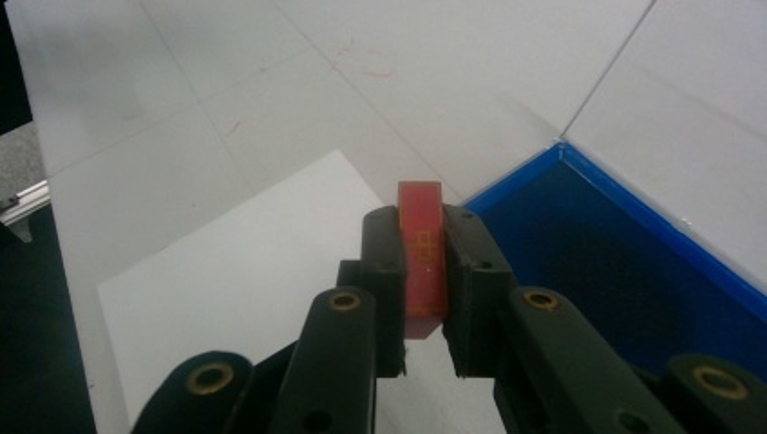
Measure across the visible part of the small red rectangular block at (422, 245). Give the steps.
Physical size ≈ 4.0 cm
Endpoints: (419, 182), (427, 336)
Apparent size = √((427 - 419)² + (336 - 182)²) = 154 px
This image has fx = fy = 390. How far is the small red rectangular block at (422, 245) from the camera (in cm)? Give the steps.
Depth = focal length · physical size / apparent size = 390 · 4.0 / 154 = 10.1 cm
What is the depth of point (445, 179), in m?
0.216
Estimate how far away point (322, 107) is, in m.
0.255
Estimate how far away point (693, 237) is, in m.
0.185
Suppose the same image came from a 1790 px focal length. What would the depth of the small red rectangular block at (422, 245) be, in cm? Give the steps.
Depth = focal length · physical size / apparent size = 1790 · 4.0 / 154 = 46.5 cm
